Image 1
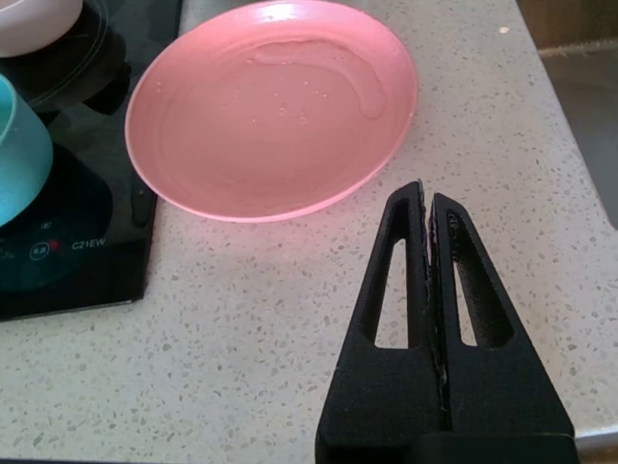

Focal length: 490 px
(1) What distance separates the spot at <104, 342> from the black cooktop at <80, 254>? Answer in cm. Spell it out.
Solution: six centimetres
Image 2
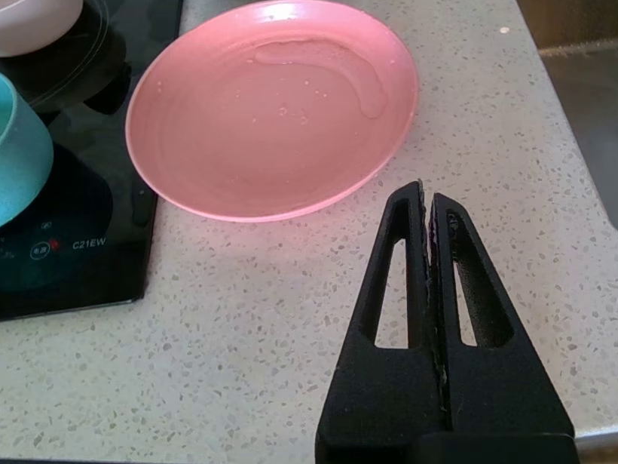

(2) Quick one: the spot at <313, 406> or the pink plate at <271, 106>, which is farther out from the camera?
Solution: the pink plate at <271, 106>
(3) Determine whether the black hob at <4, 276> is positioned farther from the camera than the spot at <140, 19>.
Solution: no
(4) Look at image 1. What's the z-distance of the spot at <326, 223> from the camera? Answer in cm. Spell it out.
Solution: thirty-one centimetres
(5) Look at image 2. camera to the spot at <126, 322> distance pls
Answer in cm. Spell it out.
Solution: thirty-one centimetres
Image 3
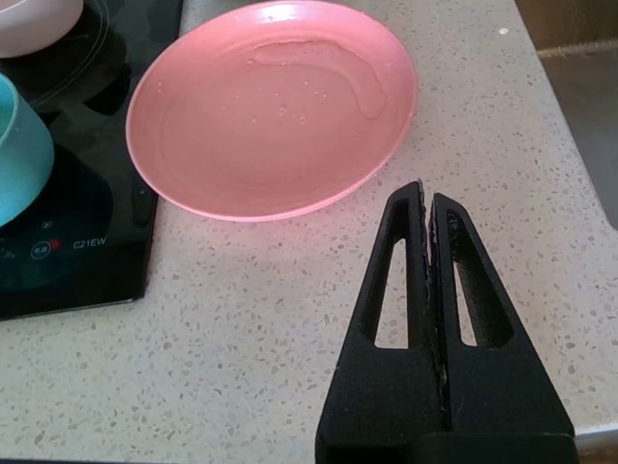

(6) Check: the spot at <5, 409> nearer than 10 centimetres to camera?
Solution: no
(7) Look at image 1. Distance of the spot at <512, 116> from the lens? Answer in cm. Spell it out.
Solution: thirty-two centimetres
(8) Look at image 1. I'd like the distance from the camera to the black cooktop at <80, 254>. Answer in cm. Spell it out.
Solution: thirty-four centimetres
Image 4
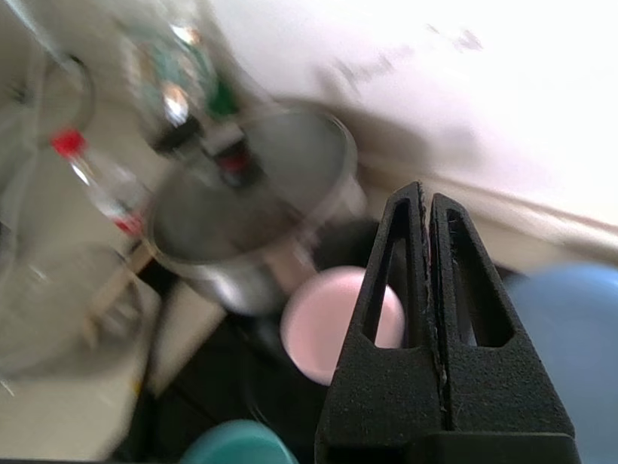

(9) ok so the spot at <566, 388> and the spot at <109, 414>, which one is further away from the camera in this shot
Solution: the spot at <109, 414>
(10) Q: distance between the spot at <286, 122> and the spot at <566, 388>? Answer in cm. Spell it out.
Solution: forty-one centimetres
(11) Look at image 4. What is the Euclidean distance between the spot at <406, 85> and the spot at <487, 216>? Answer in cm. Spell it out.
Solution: eighteen centimetres
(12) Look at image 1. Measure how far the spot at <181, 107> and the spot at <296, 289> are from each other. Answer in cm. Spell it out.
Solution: eighteen centimetres
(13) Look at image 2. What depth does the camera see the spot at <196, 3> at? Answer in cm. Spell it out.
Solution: forty-five centimetres
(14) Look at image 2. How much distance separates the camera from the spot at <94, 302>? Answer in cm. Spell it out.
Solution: thirty-two centimetres
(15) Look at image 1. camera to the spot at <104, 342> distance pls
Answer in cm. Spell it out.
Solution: thirty-one centimetres
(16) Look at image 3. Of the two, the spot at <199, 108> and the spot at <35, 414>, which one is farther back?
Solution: the spot at <199, 108>
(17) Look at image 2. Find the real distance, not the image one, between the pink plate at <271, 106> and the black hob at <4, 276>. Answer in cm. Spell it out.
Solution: twenty-one centimetres
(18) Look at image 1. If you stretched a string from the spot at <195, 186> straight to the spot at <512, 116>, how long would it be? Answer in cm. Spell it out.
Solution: twenty-two centimetres
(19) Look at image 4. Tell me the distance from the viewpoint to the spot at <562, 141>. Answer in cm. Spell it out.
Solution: forty-four centimetres
